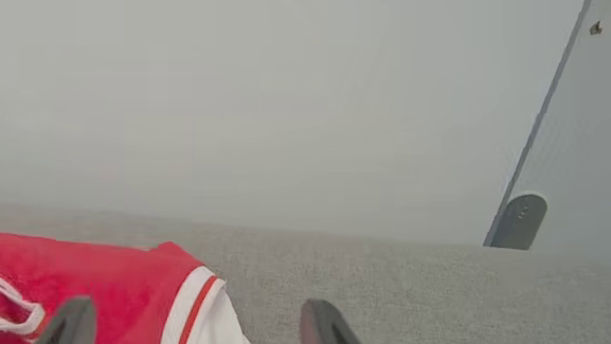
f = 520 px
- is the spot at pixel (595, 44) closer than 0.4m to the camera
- No.
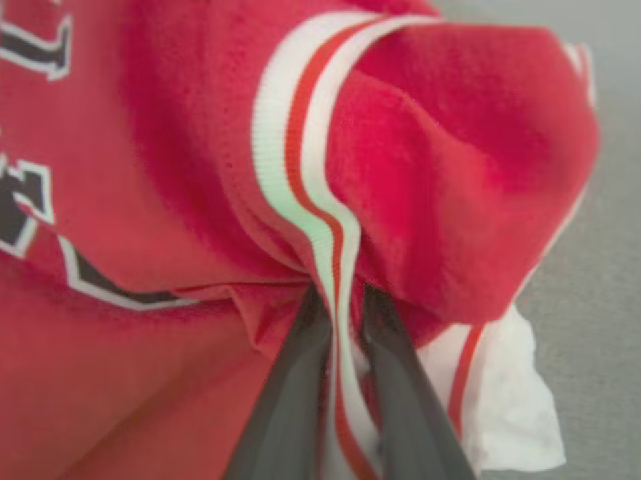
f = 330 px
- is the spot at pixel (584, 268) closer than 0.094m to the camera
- No.
